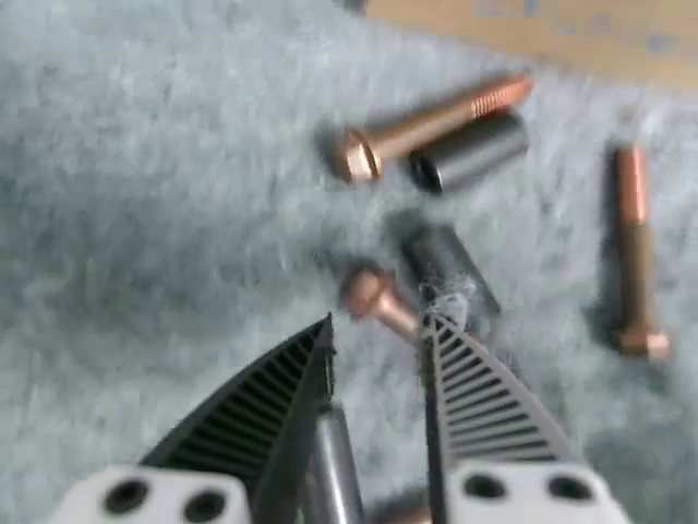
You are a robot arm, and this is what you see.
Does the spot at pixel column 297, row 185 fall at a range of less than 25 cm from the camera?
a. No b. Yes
b. Yes
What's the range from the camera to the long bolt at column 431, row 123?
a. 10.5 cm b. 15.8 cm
b. 15.8 cm
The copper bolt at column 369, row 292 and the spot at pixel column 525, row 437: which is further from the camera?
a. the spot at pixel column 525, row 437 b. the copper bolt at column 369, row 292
b. the copper bolt at column 369, row 292
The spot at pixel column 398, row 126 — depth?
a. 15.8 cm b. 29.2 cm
a. 15.8 cm
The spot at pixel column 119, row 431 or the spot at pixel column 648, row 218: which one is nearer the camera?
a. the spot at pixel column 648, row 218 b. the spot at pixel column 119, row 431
b. the spot at pixel column 119, row 431
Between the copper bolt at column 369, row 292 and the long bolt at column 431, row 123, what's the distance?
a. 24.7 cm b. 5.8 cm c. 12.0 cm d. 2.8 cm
b. 5.8 cm
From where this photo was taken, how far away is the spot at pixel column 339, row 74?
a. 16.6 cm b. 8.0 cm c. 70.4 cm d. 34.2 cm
a. 16.6 cm
